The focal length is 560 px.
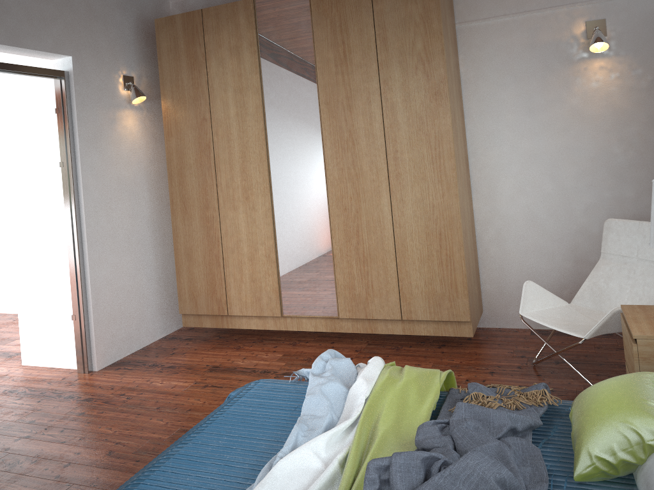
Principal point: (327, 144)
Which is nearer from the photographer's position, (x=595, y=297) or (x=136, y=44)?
(x=595, y=297)

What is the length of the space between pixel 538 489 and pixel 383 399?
75cm

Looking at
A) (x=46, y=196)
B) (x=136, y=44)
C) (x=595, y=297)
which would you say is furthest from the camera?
(x=136, y=44)

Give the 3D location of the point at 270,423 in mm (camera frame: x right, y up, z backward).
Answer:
(-222, -1103, -2193)

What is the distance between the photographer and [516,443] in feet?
5.70

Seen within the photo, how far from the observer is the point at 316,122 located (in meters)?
3.85

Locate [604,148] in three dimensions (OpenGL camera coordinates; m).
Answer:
(1.85, -0.03, -3.71)

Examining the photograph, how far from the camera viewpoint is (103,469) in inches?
99.9

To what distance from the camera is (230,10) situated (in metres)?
4.08

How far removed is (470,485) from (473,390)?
28.8 inches

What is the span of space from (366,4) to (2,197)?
4.48 metres

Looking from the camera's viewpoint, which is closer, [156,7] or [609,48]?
[609,48]

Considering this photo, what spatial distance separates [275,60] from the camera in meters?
3.96

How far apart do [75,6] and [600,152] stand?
3767mm

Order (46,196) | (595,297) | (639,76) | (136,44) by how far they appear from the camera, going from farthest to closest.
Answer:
(136,44) → (46,196) → (639,76) → (595,297)

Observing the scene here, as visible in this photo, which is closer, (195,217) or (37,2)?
(37,2)

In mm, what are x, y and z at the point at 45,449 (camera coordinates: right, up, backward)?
(-1404, -1526, -2781)

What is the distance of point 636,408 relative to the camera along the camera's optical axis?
166cm

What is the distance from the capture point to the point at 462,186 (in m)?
3.66

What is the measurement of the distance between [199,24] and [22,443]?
2.84 meters

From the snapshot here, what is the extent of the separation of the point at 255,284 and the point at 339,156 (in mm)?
1134

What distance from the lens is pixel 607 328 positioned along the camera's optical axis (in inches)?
108

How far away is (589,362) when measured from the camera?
3.24 m
